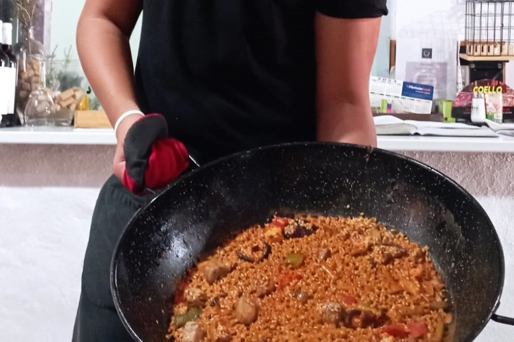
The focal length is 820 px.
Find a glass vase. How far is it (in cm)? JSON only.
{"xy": [28, 69], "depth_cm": 280.8}
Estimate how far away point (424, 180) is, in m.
1.640
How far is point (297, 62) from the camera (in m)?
1.793
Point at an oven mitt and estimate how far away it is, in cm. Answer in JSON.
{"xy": [152, 155], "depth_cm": 157.2}
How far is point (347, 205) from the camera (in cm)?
175.0
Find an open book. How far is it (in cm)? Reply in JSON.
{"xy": [427, 127], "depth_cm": 260.9}
